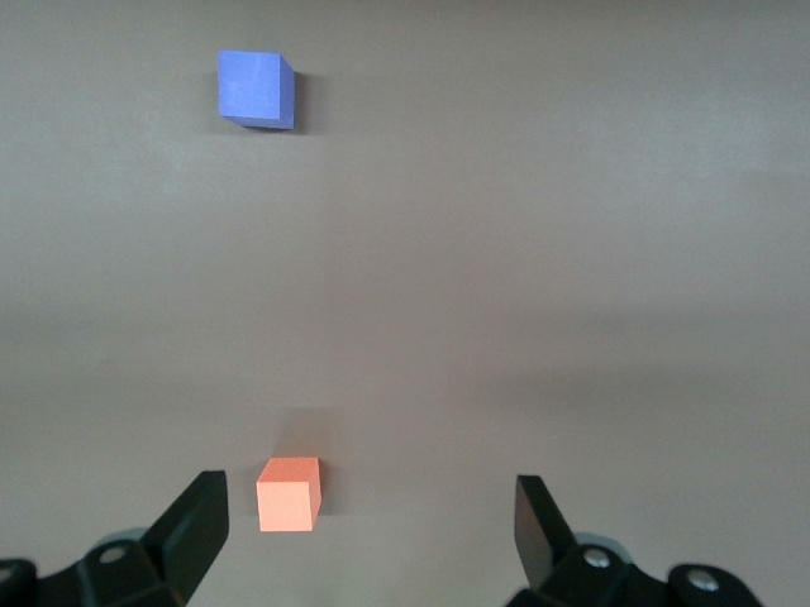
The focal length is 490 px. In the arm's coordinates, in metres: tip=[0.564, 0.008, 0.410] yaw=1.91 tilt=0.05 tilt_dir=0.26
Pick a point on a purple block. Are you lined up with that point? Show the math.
Purple block: pixel (256, 89)
Spot straight below the gripper: (396, 297)
Gap right in the picture ≈ -0.131 m
Gap up in the picture ≈ 0.216 m
Picture right, in the arm's axes = (cos(yaw), sin(yaw)) = (cos(1.91), sin(1.91)) = (-0.333, 0.943)
Picture up, in the arm's axes = (-sin(yaw), cos(yaw)) = (-0.943, -0.333)
Move = gap right × picture right + gap up × picture up = -0.131 × (-0.333, 0.943) + 0.216 × (-0.943, -0.333) = (-0.160, -0.195) m
Goal = tip + move = (0.564, 0.008) + (-0.160, -0.195) = (0.404, -0.187) m
Distance to move = √((-0.160)² + (-0.195)²) = 0.252 m
Lined up (within 0.02 m)? 0.252 ≥ 0.02, so no
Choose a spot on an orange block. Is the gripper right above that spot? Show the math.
Orange block: pixel (290, 495)
Spot straight below the gripper: (396, 297)
Gap right in the picture ≈ -0.124 m
Gap up in the picture ≈ -0.217 m
Picture right, in the arm's axes = (cos(yaw), sin(yaw)) = (cos(1.91), sin(1.91)) = (-0.333, 0.943)
Picture up, in the arm's axes = (-sin(yaw), cos(yaw)) = (-0.943, -0.333)
Move = gap right × picture right + gap up × picture up = -0.124 × (-0.333, 0.943) + (-0.217) × (-0.943, -0.333) = (0.246, -0.045) m
Goal = tip + move = (0.564, 0.008) + (0.246, -0.045) = (0.810, -0.037) m
Distance to move = √(0.246² + (-0.045)²) = 0.250 m
Lined up (within 0.02 m)? 0.250 ≥ 0.02, so no
